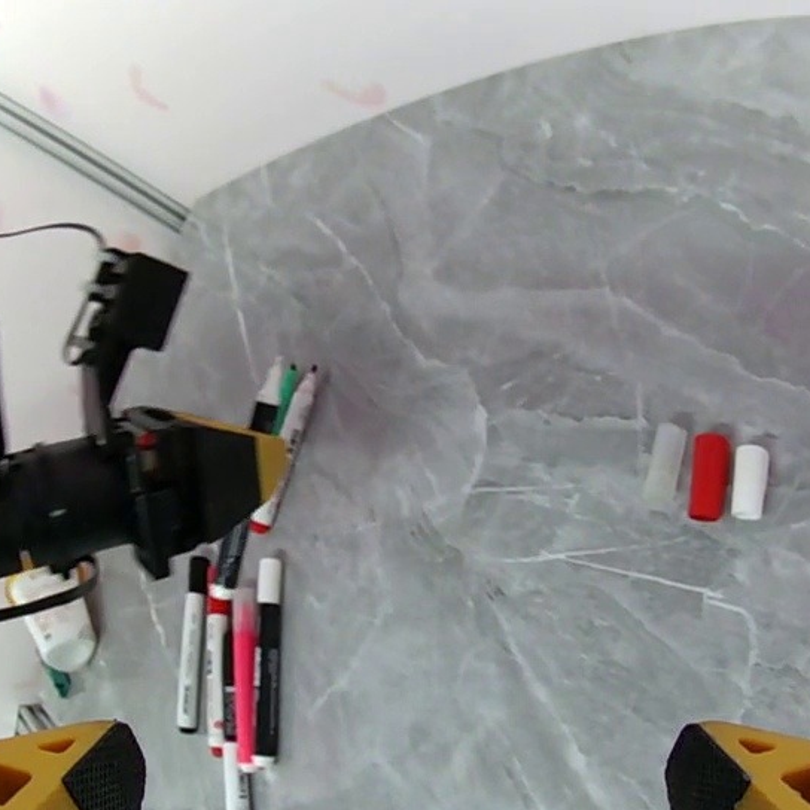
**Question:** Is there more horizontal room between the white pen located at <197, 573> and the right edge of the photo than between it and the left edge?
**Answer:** yes

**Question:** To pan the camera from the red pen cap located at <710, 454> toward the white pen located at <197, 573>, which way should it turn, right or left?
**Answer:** left

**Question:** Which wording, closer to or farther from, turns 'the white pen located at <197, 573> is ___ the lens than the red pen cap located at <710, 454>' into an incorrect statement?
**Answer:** closer to

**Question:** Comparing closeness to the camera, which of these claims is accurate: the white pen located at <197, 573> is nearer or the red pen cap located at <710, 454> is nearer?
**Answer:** the red pen cap is nearer

